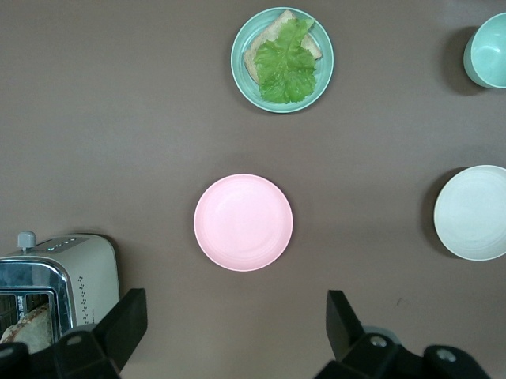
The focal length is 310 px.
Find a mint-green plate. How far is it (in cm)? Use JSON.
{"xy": [255, 25], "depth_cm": 59.1}
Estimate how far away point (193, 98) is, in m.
0.620
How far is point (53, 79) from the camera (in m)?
0.614
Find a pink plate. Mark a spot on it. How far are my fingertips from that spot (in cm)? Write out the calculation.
Where the fingertips would meet: pixel (236, 308), depth ≈ 16.4 cm
Pink plate: pixel (243, 221), depth ≈ 64.5 cm
Forward = object depth - fingertip depth = 64.5 - 16.4 = 48.1 cm
Right of the fingertips ≈ -1.6 cm
Down from the fingertips ≈ -0.2 cm
Straight-line distance = √(forward² + right² + down²) = √(48.1² + (-1.6)² + (-0.2)²) = 48.1 cm
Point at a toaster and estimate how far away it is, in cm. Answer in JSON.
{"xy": [66, 274], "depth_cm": 47.6}
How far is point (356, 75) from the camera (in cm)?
61.8
